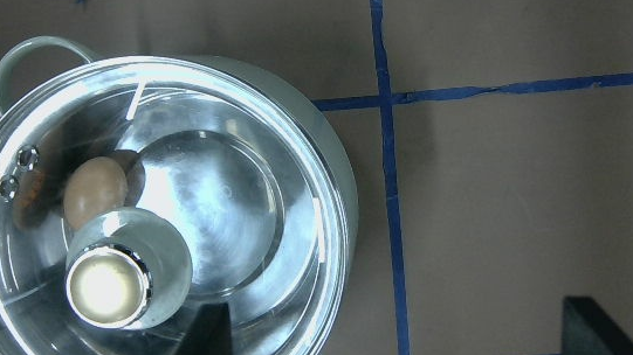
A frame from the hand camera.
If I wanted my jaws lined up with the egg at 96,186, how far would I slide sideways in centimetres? left: 20 centimeters
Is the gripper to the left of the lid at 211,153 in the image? no
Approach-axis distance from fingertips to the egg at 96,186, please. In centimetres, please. 23 centimeters
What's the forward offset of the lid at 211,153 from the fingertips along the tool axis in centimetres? 27 centimeters
